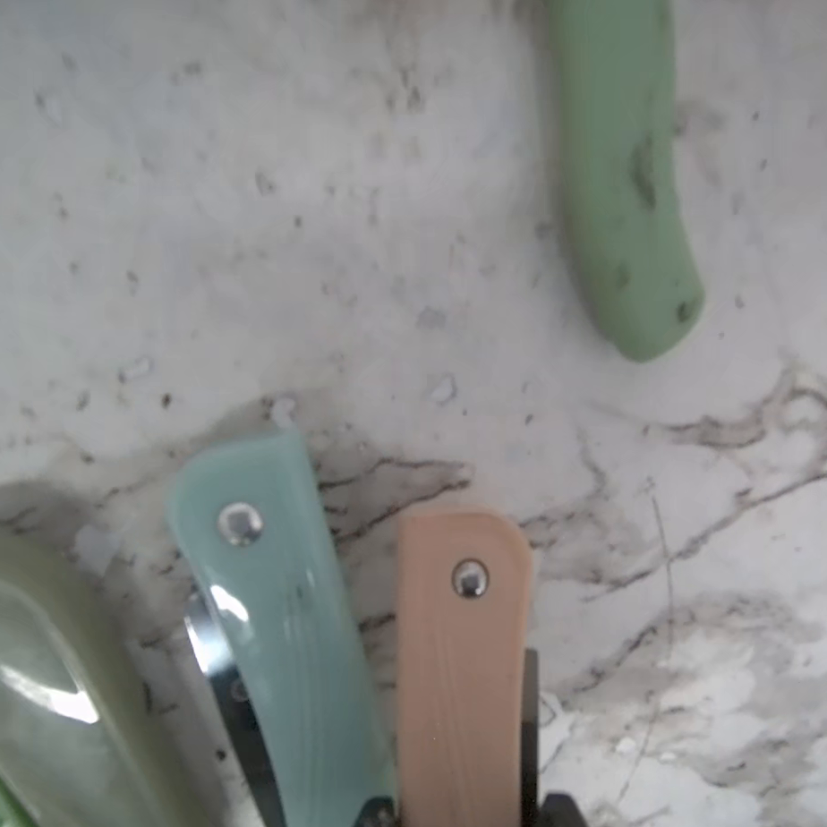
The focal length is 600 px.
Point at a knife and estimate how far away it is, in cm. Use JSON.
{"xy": [248, 525], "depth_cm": 9.1}
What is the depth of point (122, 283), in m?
0.086
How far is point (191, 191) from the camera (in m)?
0.086
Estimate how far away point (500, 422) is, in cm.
10.5
